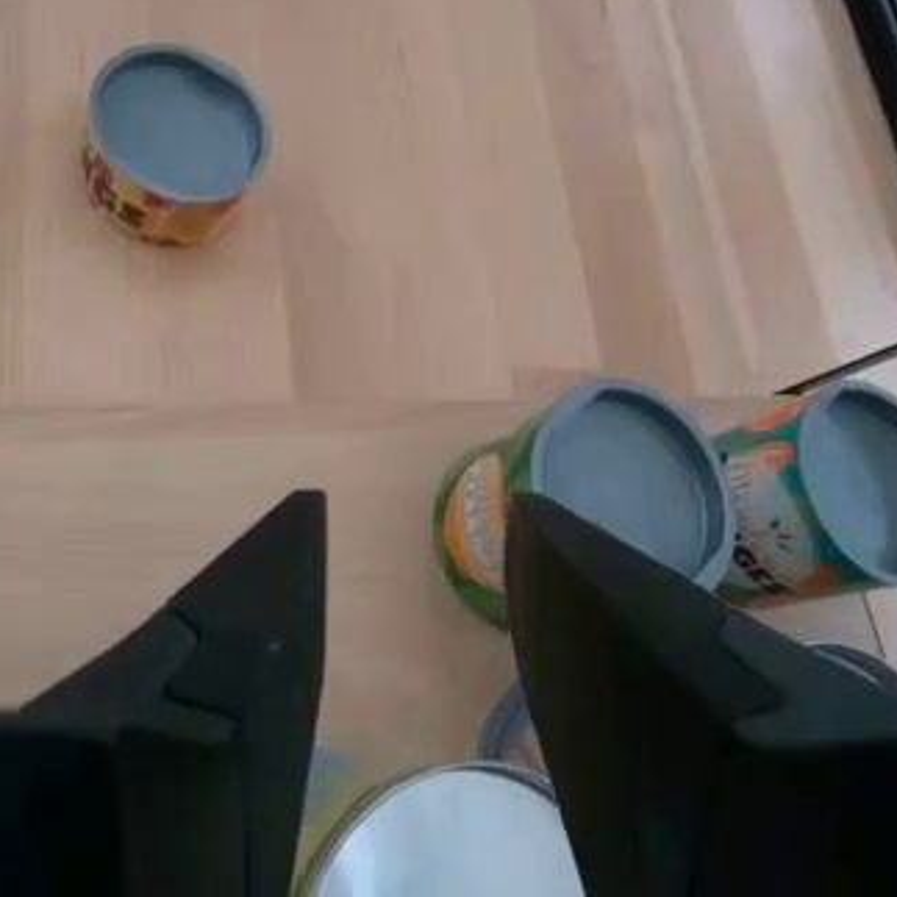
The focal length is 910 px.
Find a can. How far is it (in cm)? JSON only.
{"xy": [179, 123], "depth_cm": 31.8}
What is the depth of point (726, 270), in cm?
43.0
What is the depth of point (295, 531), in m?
0.09
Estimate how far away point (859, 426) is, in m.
0.28
